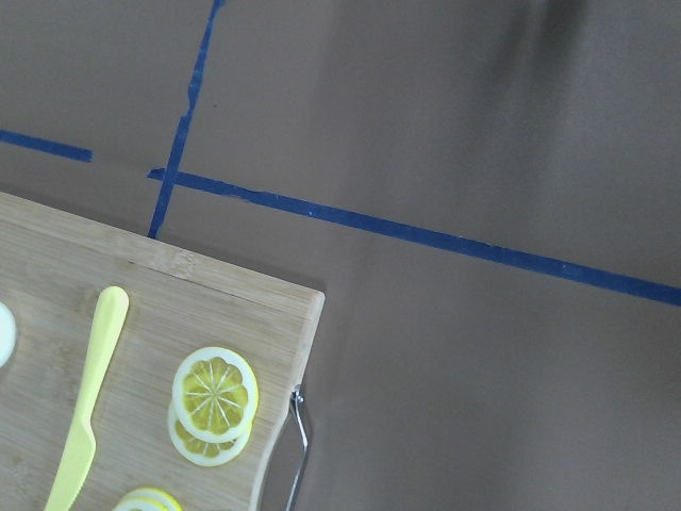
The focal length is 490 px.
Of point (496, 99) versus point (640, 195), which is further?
point (496, 99)

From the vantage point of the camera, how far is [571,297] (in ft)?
0.95

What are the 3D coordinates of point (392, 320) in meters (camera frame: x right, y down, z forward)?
(0.032, 0.043, 0.313)

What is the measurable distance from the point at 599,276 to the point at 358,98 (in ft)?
0.62

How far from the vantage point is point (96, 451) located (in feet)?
1.10

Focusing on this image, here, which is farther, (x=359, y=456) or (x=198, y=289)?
(x=198, y=289)

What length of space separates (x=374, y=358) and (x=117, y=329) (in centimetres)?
17.6

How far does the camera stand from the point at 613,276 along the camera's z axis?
285 mm

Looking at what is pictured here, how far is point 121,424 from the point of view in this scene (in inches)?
13.07

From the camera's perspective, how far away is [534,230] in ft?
0.98

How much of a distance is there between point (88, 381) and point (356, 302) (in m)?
0.19

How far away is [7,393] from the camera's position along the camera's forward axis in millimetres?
357

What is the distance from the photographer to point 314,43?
0.34 m

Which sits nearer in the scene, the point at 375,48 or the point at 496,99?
the point at 496,99

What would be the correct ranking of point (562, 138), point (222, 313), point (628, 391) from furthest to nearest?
point (222, 313) → point (562, 138) → point (628, 391)

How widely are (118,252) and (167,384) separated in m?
0.10

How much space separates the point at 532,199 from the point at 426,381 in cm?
12.9

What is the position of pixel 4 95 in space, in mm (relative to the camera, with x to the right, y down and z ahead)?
(-282, -133, 410)

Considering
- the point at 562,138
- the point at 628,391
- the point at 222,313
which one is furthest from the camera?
the point at 222,313

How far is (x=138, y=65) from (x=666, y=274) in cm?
38.8

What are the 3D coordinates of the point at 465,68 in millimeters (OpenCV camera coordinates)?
(80, -119, 317)

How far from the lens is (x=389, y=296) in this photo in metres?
0.32

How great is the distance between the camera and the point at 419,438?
303mm
